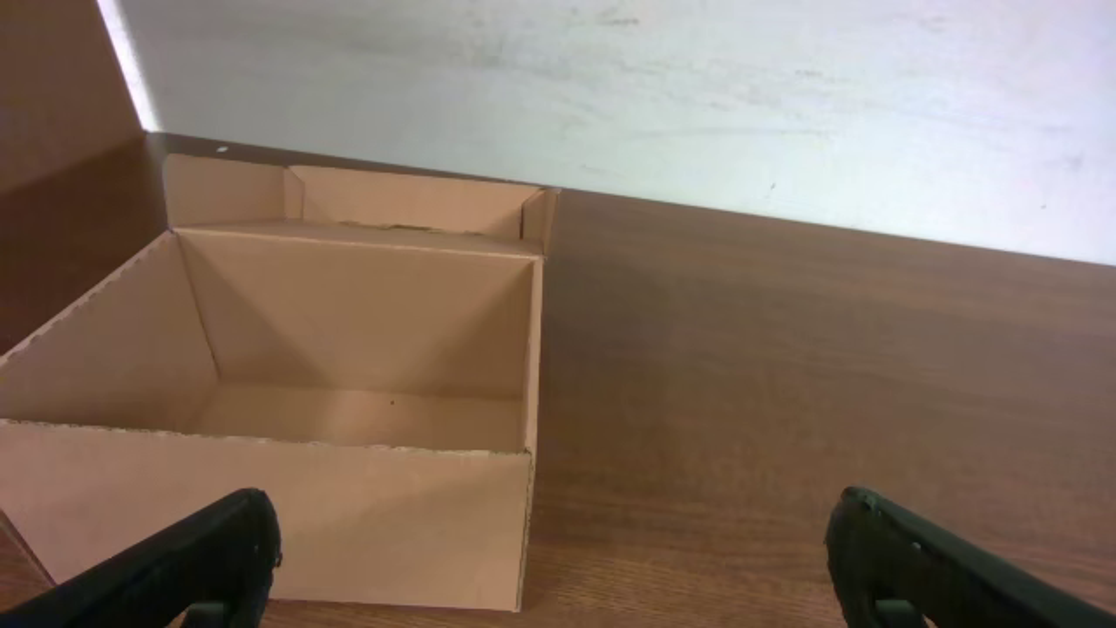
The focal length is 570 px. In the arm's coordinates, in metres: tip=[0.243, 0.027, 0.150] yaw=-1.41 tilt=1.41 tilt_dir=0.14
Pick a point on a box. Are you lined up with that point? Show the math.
Box: pixel (297, 358)
Where the gripper would land, going straight down: below the picture
Offset right in the picture ~ -0.139 m
Offset up in the picture ~ 0.195 m
Picture right, in the arm's axes = (cos(yaw), sin(yaw)) = (cos(-1.41), sin(-1.41)) = (0.160, -0.987)
Picture up, in the arm's axes = (-sin(yaw), cos(yaw)) = (0.987, 0.160)
Move = offset right * picture right + offset up * picture up = -0.139 * (0.160, -0.987) + 0.195 * (0.987, 0.160) = (0.170, 0.168) m
New position = tip + move = (0.243, 0.027) + (0.170, 0.168) = (0.413, 0.195) m
Distance to move = sqrt(0.170**2 + 0.168**2) = 0.239 m
Lined up (within 0.02 m)? 0.239 >= 0.02, so no
